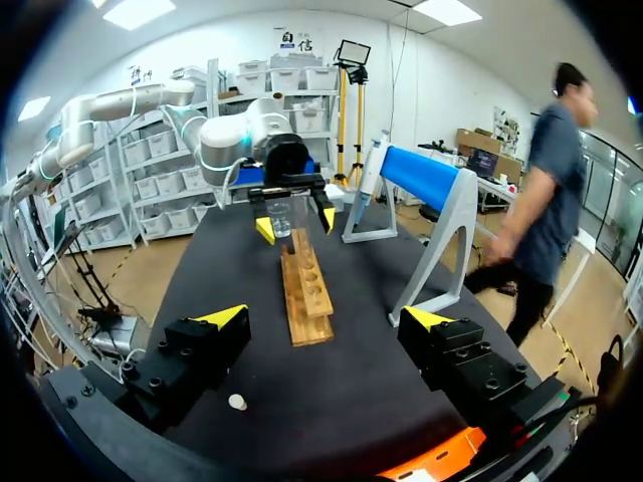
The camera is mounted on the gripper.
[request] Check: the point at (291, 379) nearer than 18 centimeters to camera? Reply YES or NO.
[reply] NO.
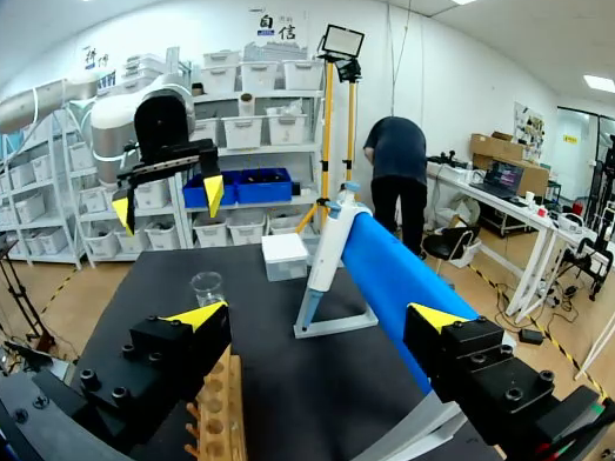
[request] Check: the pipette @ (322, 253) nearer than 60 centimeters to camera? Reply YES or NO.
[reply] YES.
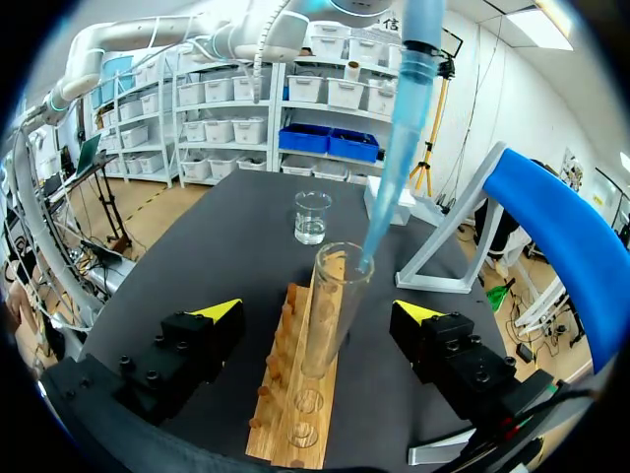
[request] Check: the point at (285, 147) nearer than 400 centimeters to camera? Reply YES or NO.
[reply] YES.
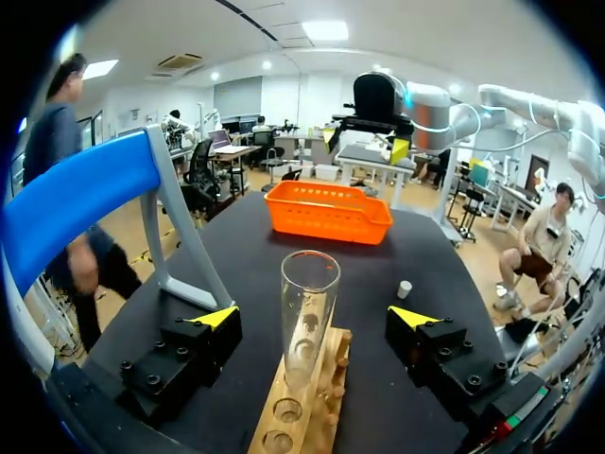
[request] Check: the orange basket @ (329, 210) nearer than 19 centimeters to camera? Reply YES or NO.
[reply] NO.
